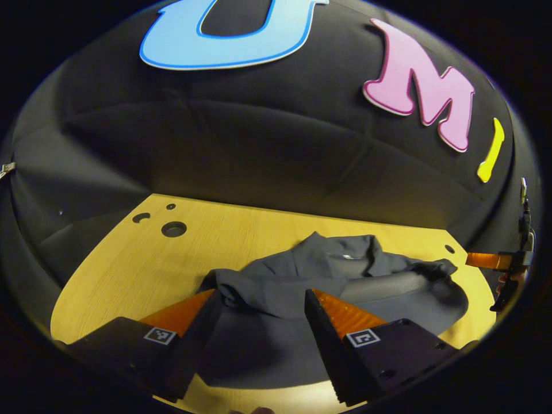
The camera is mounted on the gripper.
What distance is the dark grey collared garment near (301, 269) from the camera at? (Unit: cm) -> 29.1cm.
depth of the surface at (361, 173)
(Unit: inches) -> 13.9in.
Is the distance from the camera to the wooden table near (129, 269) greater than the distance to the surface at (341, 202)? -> No.
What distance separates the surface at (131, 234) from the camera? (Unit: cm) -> 29.1cm.
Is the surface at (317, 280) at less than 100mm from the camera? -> No.
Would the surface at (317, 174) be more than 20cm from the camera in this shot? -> Yes.
